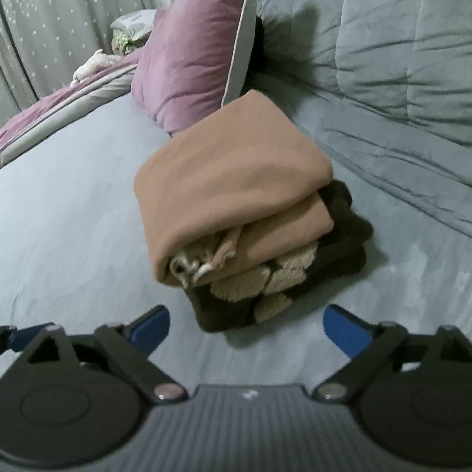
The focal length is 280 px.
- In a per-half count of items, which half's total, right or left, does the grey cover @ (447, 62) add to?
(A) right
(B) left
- A
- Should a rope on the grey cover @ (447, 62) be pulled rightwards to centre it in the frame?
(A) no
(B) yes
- A
